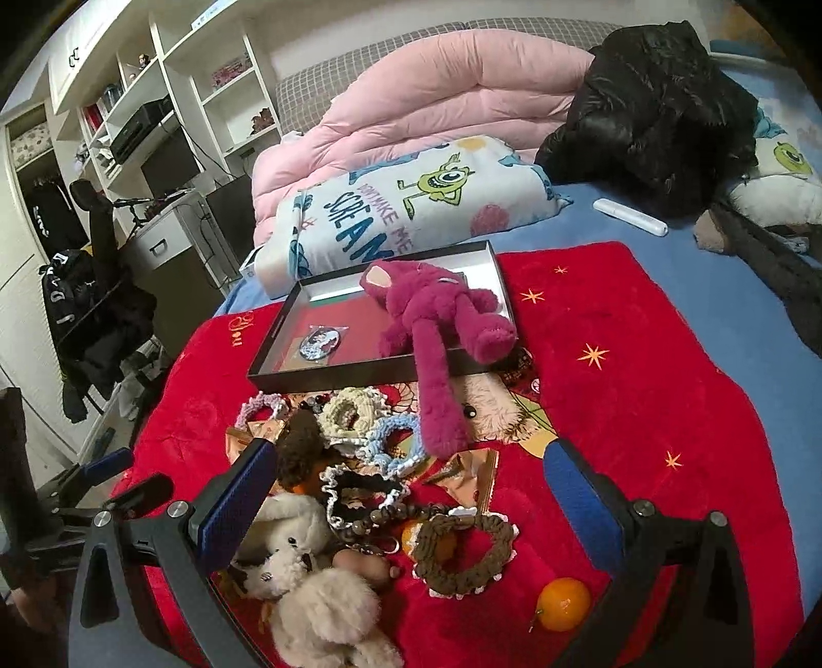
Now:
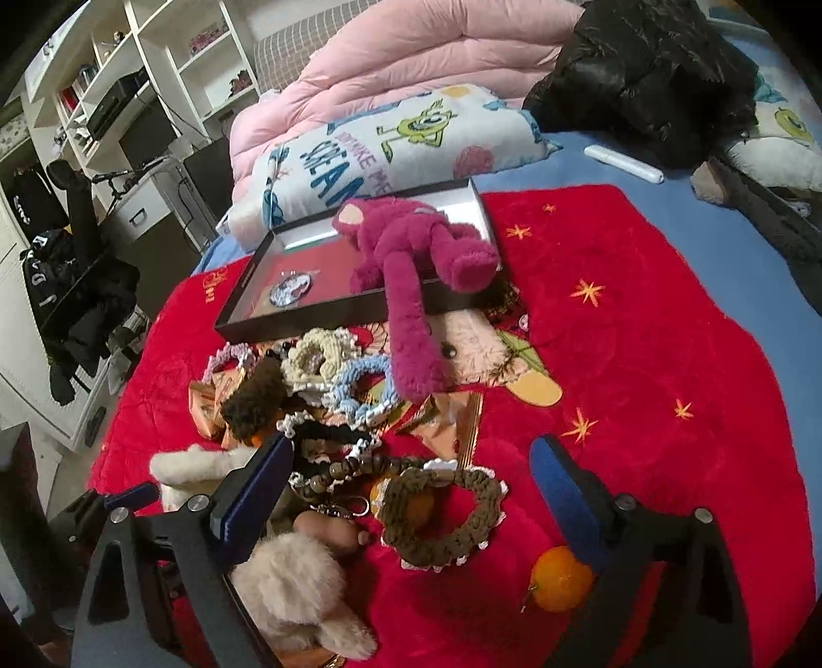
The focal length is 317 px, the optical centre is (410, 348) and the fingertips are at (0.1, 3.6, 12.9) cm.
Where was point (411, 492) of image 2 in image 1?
[439, 534]
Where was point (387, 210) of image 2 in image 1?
[413, 277]
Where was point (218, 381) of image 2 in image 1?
[256, 430]
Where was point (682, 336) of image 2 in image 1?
[676, 393]
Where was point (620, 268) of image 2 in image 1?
[624, 329]
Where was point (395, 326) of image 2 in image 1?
[424, 391]
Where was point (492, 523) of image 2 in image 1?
[506, 560]
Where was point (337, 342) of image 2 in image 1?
[370, 402]
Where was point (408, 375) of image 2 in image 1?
[435, 436]
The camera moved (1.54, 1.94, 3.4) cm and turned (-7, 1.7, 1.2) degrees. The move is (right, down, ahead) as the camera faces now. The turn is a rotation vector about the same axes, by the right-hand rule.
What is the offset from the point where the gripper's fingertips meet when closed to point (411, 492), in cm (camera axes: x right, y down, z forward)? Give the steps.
In image 1: (439, 534)
Lens distortion: too large to triangulate
Depth ~ 16.2 cm
Right of the camera ~ 0.1 cm
Down from the camera ~ 7.9 cm
Offset = (right, down, depth) - fingertips = (0.1, 7.9, 16.2) - (0.1, 3.6, 12.9) = (0.0, 4.3, 3.3) cm
Between the fingers? no
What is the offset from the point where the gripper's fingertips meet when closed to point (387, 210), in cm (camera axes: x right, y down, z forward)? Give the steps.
In image 1: (413, 277)
Lens distortion: too large to triangulate
Depth ~ 29.9 cm
Right of the camera ~ -2.3 cm
Down from the camera ~ -14.0 cm
Offset = (right, down, depth) - fingertips = (-2.3, -14.0, 29.9) - (0.1, 3.6, 12.9) = (-2.4, -17.6, 17.0) cm
Between the fingers? no
